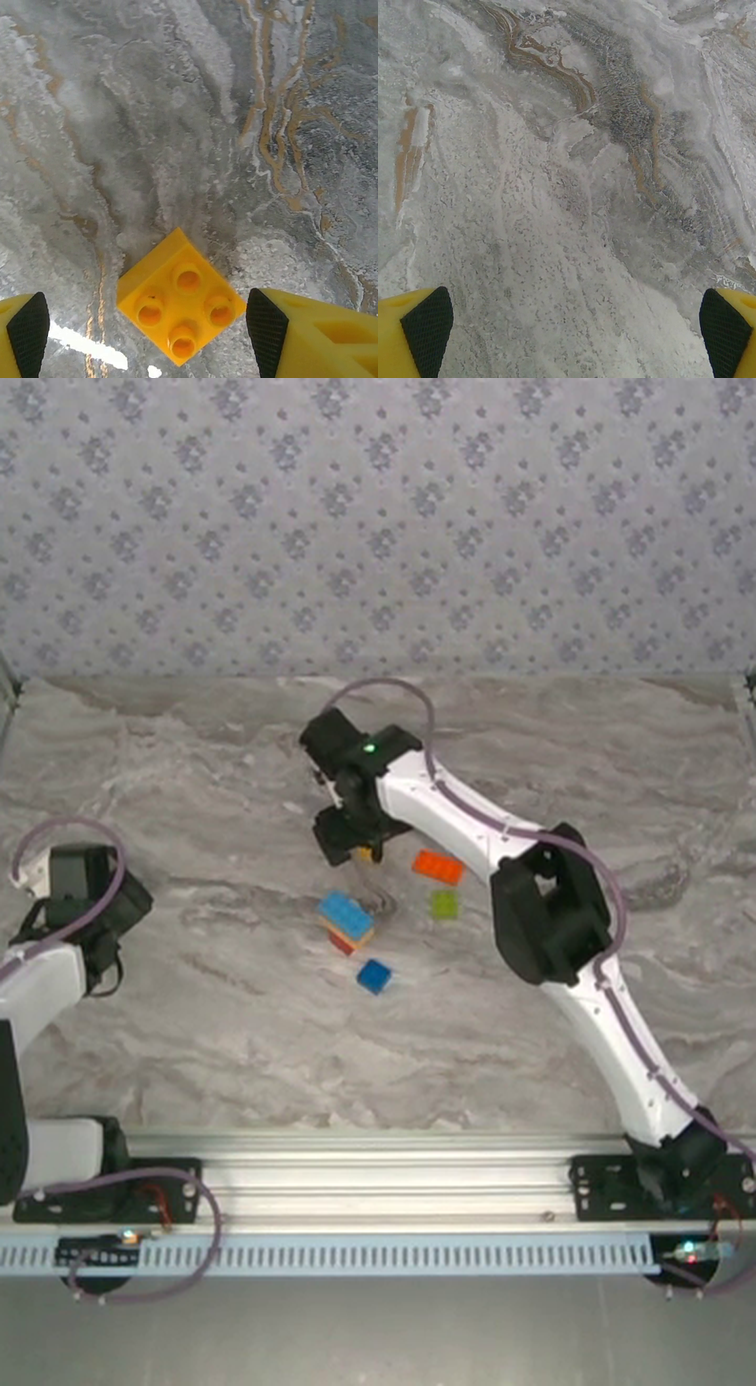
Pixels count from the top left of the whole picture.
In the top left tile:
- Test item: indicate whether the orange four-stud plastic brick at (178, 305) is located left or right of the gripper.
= right
